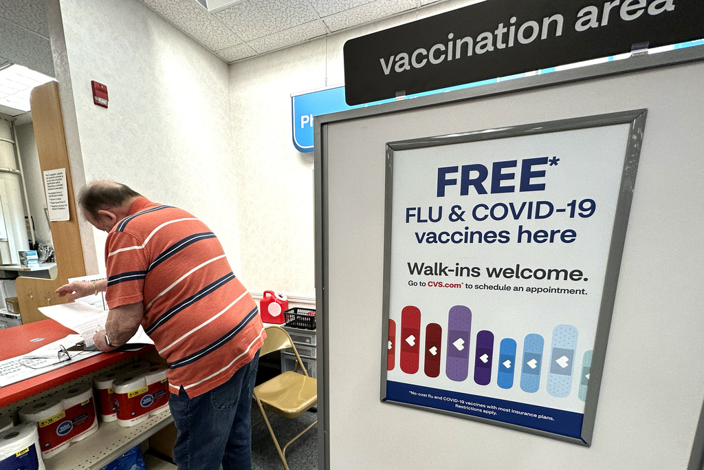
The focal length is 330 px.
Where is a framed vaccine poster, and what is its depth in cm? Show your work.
Pixel: (507, 270)
Edges: (471, 416), (544, 123)
Size in the image = √((544 - 471)² + (416 - 123)²) = 302 px
Actual size ≈ 65.8 cm
Depth = focal length × actual size / size in the image = 330 × 65.8 / 302 = 71.9 cm
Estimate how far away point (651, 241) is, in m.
0.64
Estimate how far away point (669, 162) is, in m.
0.62
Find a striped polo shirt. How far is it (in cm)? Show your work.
Pixel: (182, 294)
Edges: (130, 207), (232, 375)
Size in the image = √((232 - 130)² + (375 - 207)²) = 197 px
Actual size ≈ 67.1 cm
Depth = focal length × actual size / size in the image = 330 × 67.1 / 197 = 112.4 cm
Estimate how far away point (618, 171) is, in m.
0.64
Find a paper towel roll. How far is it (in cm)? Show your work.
Pixel: (49, 424)
Edges: (37, 400), (61, 450)
Size in the image = √((61 - 37)² + (450 - 400)²) = 55 px
Actual size ≈ 19.9 cm
Depth = focal length × actual size / size in the image = 330 × 19.9 / 55 = 119.4 cm
